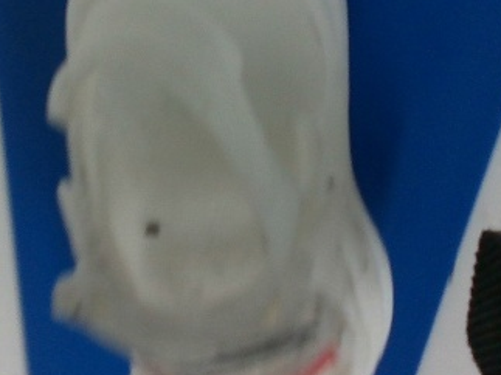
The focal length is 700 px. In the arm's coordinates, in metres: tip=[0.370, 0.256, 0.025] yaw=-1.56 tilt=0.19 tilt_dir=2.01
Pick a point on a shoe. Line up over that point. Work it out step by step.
Shoe: at (214, 146)
Going straight down, the gripper lands at: (240, 279)
Offset right in the image: about -0.006 m
Offset up in the image: about 0.025 m
Image right, in the arm's axes = (cos(yaw), sin(yaw)) = (cos(-1.56), sin(-1.56)) = (0.011, -1.000)
Image up, in the arm's axes = (-sin(yaw), cos(yaw)) = (1.000, 0.011)
Move = offset right * image right + offset up * image up = -0.006 * (0.011, -1.000) + 0.025 * (1.000, 0.011) = (0.025, 0.006) m
Goal = tip + move = (0.370, 0.256) + (0.025, 0.006) = (0.395, 0.262) m
Length of the move = sqrt(0.025^2 + 0.006^2) = 0.026 m
Lined up before the move (within 0.02 m)? 0.026 >= 0.02, so no
